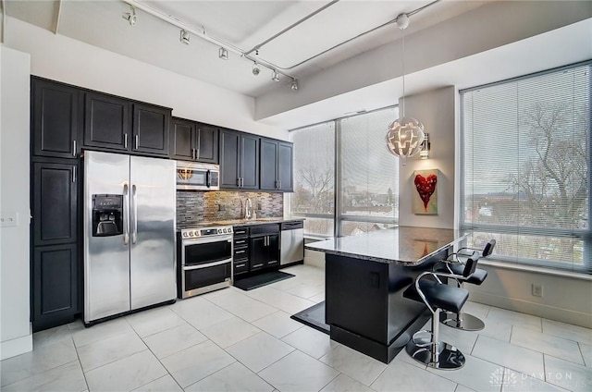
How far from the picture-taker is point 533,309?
321 cm

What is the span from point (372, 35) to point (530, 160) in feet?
8.04

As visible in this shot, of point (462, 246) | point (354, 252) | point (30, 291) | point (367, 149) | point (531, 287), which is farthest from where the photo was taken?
point (367, 149)

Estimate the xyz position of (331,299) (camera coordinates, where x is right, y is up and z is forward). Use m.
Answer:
(0.34, -0.99, 2.64)

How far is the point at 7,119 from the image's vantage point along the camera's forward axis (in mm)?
2354

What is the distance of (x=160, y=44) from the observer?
3514mm

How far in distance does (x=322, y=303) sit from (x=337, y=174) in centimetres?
258

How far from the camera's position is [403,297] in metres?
2.43

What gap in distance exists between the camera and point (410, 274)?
8.84ft

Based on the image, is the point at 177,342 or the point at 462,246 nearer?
the point at 177,342

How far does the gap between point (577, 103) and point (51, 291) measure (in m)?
6.02

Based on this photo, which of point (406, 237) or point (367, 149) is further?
point (367, 149)

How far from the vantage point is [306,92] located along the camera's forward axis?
4.49 meters

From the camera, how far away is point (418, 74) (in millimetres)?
3357

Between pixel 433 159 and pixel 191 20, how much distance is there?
350cm

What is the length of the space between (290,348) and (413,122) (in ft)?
8.26

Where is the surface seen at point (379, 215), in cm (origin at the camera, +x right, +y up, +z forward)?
(145, -34, 477)

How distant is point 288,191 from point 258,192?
0.63 meters

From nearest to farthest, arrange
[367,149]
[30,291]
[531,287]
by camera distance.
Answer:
[30,291] → [531,287] → [367,149]

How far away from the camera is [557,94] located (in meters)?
3.21

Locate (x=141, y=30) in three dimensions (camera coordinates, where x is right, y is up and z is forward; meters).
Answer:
(-1.79, 1.93, 3.20)

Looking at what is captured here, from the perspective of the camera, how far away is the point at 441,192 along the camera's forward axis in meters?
3.78

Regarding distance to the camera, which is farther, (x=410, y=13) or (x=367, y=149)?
(x=367, y=149)
